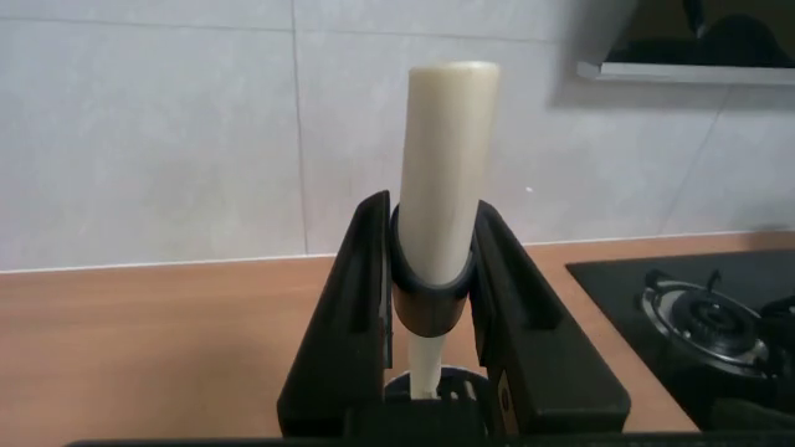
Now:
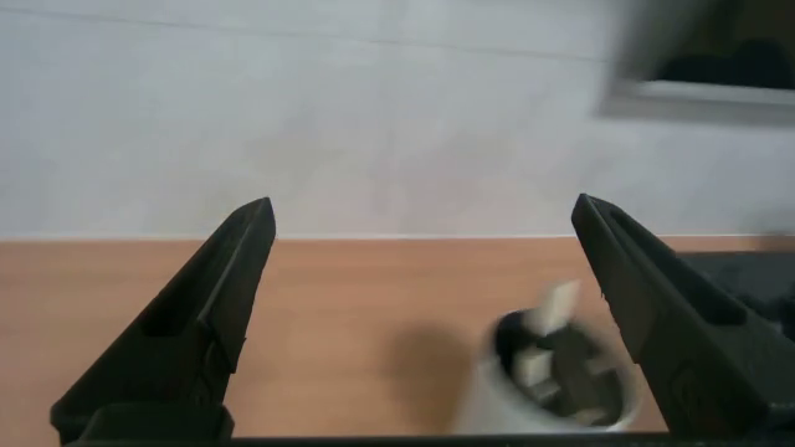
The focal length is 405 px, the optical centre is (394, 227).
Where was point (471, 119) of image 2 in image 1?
[403, 118]
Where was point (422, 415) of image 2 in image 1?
out of view
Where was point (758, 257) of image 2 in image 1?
[753, 258]
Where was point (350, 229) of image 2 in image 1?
[280, 249]
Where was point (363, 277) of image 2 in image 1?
[283, 309]
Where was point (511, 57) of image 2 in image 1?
[441, 43]
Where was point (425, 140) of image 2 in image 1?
[351, 146]
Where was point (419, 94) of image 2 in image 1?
[335, 92]
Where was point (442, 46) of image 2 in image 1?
[355, 33]
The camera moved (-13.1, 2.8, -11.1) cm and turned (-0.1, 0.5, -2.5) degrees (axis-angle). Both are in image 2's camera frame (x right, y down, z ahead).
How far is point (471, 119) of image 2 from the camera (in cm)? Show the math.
Same point in image 1: (403, 118)
Lens distortion: small
Corrected for the turn = (403, 118) rotated by (0.1, -0.5, 2.5) degrees = (404, 118)
Parallax in x = 404 - 471 = -67 px
Pixels from centre = 404 - 394 = 10 px
Depth = (focal length · move right - pixels from centre · move ahead) / parallax = (405 · (-13.1) - 10 · (-11.1)) / (-67) = (-5305.5 - (-111)) / (-67) = -5194.5 / (-67) = 77.5 cm
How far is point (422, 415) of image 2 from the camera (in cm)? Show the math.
Same point in image 1: out of view, so can't triangulate
Depth by eye ≈ 53.6 cm
